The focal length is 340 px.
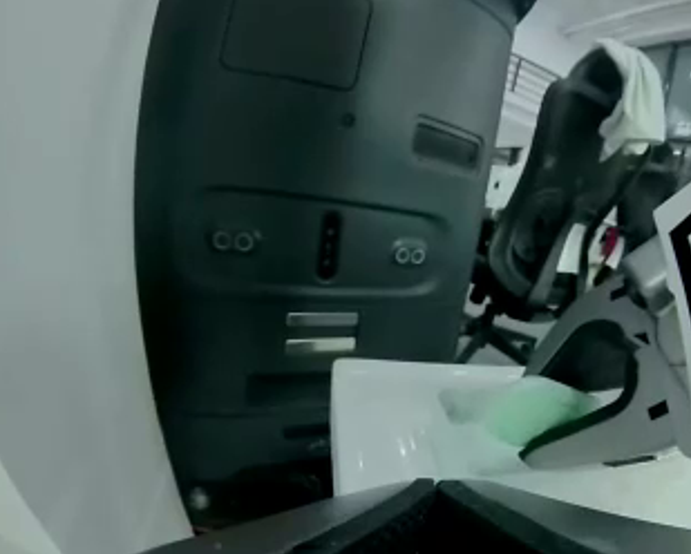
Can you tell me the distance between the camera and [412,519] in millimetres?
80

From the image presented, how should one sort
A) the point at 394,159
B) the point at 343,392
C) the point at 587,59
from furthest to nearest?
1. the point at 587,59
2. the point at 394,159
3. the point at 343,392

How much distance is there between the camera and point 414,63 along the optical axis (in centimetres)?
38.9

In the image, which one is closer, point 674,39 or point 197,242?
point 197,242

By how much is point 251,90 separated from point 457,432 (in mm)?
389

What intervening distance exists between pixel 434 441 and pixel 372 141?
1.140 ft

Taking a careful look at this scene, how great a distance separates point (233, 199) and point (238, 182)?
2.1cm

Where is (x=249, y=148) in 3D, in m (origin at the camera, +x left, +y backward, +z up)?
(0.110, -0.379, 0.143)

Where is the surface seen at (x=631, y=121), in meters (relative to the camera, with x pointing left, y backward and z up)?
(-0.682, -0.623, 0.419)

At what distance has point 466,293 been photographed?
552 millimetres

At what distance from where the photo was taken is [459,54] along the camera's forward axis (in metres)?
0.402

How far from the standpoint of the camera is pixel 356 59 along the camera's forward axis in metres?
0.371

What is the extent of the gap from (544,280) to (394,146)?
0.726 metres

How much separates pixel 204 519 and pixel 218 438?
7.48 inches

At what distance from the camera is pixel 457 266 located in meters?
0.510

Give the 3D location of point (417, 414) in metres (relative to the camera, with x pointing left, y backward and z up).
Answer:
(-0.045, -0.209, -0.092)

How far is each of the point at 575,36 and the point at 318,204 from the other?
23.488 ft

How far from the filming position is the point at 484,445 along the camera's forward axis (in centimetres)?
18.1

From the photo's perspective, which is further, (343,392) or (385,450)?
(343,392)

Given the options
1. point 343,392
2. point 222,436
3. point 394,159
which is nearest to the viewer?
point 343,392

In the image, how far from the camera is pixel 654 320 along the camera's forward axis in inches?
4.44

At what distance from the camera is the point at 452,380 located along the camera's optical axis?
0.242 meters

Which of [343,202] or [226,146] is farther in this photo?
[343,202]
